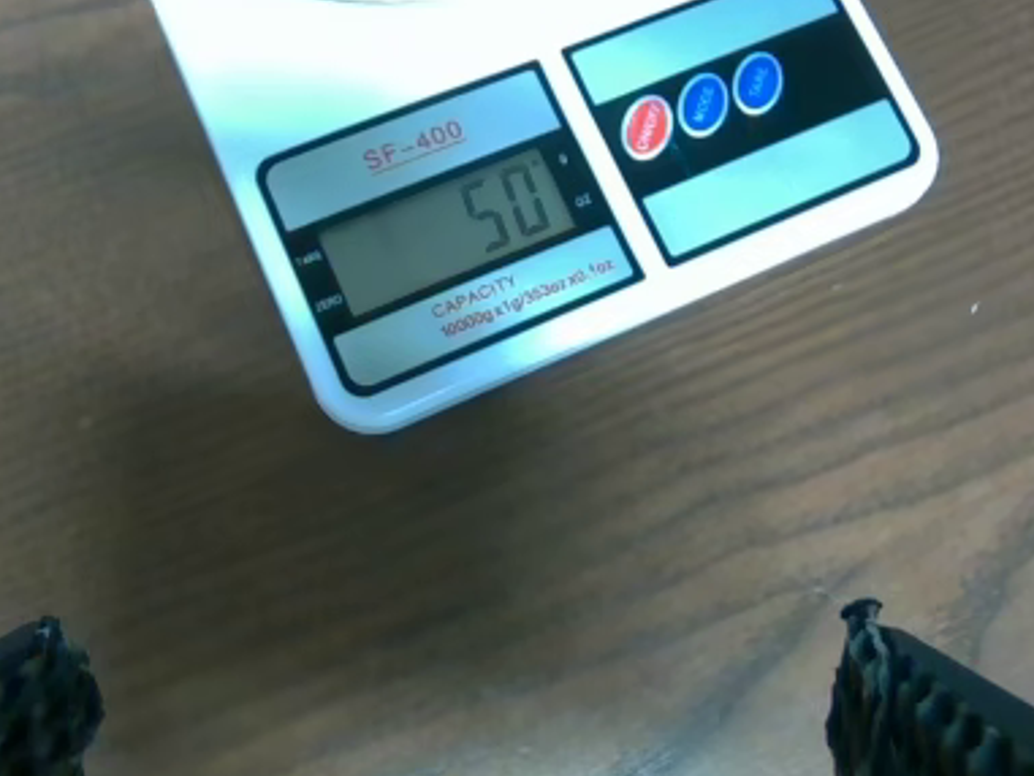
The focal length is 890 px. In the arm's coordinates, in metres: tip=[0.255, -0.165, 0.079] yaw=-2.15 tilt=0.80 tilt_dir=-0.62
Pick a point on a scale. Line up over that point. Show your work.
Scale: pixel (557, 107)
Spot straight below the gripper: (440, 678)
Error right in the picture ~ 0.023 m
Error up in the picture ~ 0.120 m
Picture right, in the arm's axes = (cos(yaw), sin(yaw)) = (cos(-2.15), sin(-2.15)) = (-0.547, -0.837)
Picture up, in the arm's axes = (-sin(yaw), cos(yaw)) = (0.837, -0.547)
Move = error right * picture right + error up * picture up = 0.023 * (-0.547, -0.837) + 0.120 * (0.837, -0.547) = (0.088, -0.085) m
Target = tip + move = (0.255, -0.165) + (0.088, -0.085) = (0.343, -0.250) m
Length of the move = sqrt(0.088**2 + (-0.085)**2) = 0.122 m
Lined up already (within 0.02 m)? 0.122 >= 0.02, so no
